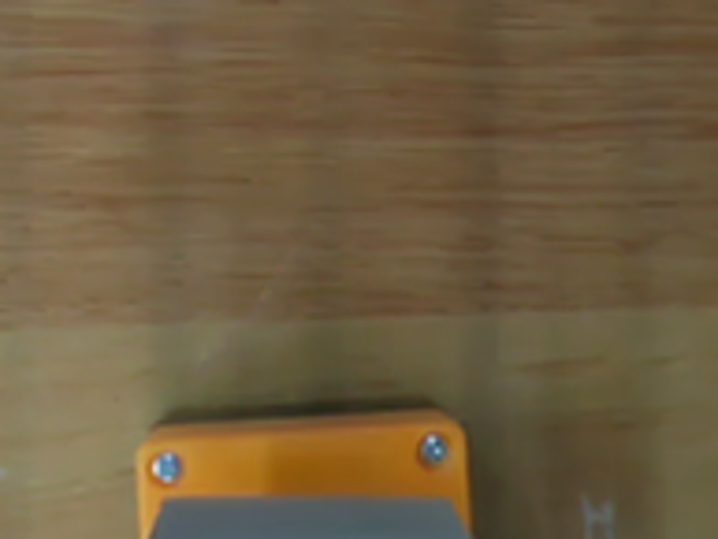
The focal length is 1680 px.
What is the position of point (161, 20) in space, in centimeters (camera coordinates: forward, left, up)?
(42.1, 5.0, 6.3)

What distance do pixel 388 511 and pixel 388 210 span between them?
0.406ft

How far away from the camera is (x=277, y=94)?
16.65 inches

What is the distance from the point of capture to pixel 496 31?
0.425 m

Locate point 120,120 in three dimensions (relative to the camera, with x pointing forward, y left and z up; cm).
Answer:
(42.1, 6.0, 3.8)

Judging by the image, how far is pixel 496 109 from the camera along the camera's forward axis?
1.395 feet

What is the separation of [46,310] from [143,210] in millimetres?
35

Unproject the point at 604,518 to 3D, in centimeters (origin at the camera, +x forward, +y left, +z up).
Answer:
(42.7, -6.2, -6.3)

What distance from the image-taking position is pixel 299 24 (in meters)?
0.423

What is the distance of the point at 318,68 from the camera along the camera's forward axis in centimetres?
42.3

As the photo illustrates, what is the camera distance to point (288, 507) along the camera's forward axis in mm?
318

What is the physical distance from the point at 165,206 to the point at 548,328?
102mm

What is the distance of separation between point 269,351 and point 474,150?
0.073m

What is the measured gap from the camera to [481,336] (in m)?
0.425

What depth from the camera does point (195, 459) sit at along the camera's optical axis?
1.212 feet

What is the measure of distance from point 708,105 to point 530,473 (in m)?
0.104

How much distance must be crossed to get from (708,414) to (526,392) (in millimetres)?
47

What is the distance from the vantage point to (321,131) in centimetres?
42.3
